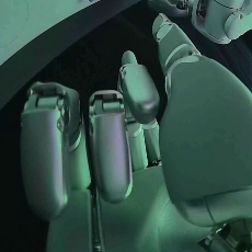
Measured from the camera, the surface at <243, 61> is 6 ft away.
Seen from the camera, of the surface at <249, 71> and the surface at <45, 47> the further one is the surface at <249, 71>.
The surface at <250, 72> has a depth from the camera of 6 ft.
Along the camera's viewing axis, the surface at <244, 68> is 5 ft out.
